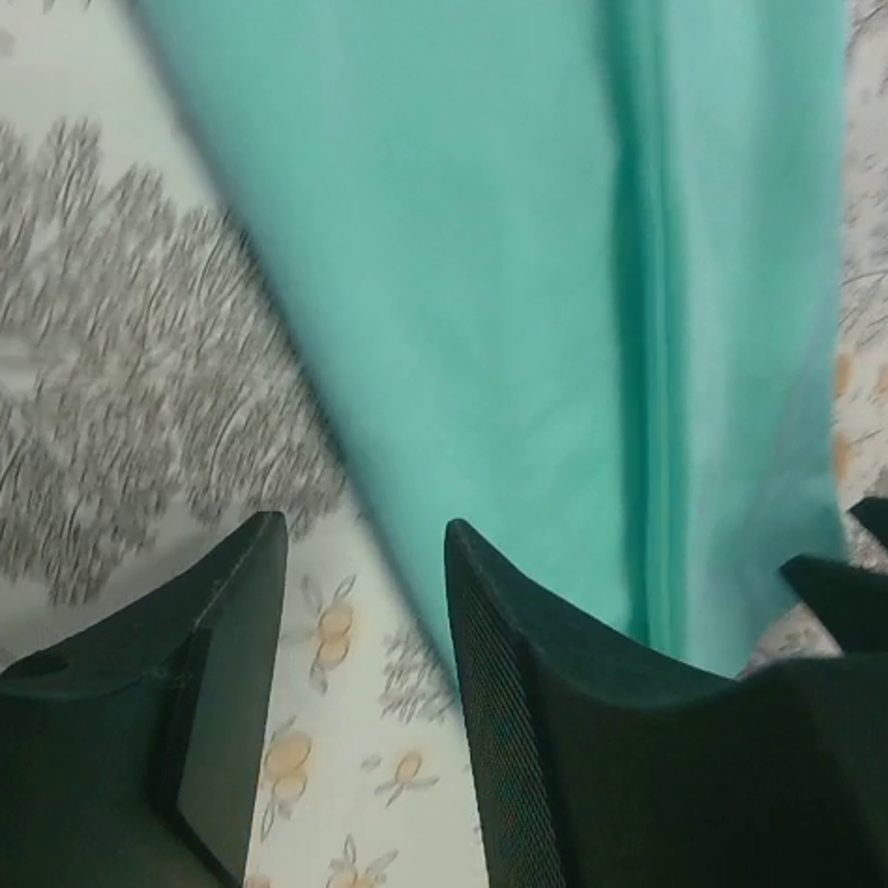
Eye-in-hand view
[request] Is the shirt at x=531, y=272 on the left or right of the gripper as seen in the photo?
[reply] right
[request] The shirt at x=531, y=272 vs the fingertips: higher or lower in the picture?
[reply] higher
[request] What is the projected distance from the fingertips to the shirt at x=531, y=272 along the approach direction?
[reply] about 2.8 in
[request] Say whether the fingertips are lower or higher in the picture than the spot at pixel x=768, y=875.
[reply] higher
